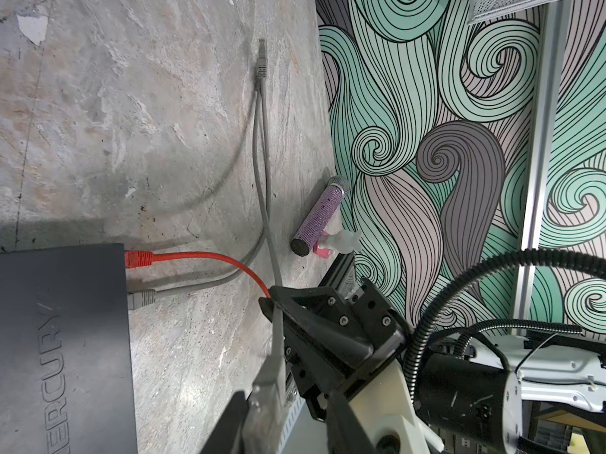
Operator: Looking at this photo, what's the depth of the switch at pixel (13, 365) in centimetres?
Robot: 14.8
Operator: Compute the depth of pixel (579, 2) in camera coordinates. (Unit: centimetres)
Robot: 53.4
Operator: 50cm: is pixel (109, 99) farther than that from the camera? (Y/N)
Robot: N
Operator: camera-to-pixel (474, 200) minus camera-to-pixel (462, 417) in centimetres?
Robot: 48.1
Operator: Depth reading at pixel (293, 83) in centimetres?
Robot: 51.7
Operator: Relative to the camera, is pixel (217, 185) farther off than pixel (154, 443)? (Y/N)
Robot: Y
Operator: Distance of pixel (154, 443) relative to the switch at pixel (13, 365) in centimetres?
Robot: 15.7
Operator: For the log: distance between pixel (109, 99) and pixel (462, 417) in centimetres?
Robot: 35.7
